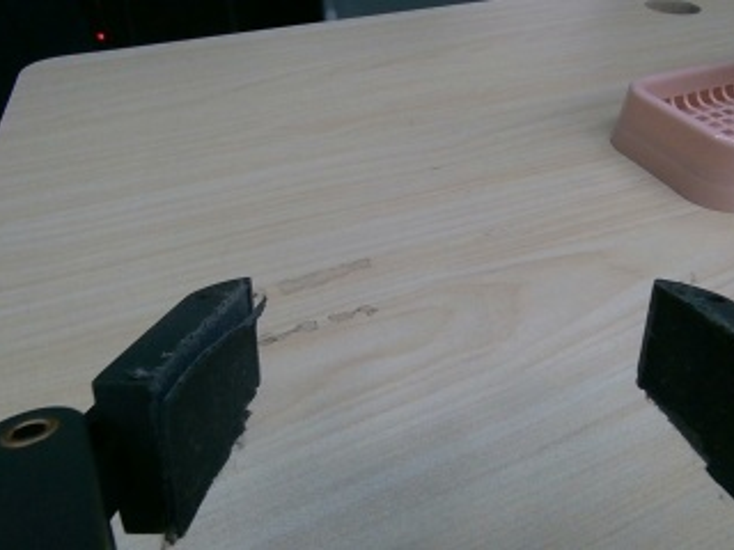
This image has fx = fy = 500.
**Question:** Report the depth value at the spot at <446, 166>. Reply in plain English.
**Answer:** Roughly 10.5 inches from the viewpoint.

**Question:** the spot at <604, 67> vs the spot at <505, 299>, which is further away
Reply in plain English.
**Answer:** The spot at <604, 67> is farther.

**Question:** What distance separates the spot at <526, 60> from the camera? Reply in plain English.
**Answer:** Its depth is about 14.3 inches.

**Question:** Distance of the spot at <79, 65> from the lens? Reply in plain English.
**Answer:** Close to 15.4 inches.

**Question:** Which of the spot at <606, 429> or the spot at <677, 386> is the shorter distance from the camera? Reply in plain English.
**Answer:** The spot at <677, 386> is nearer.

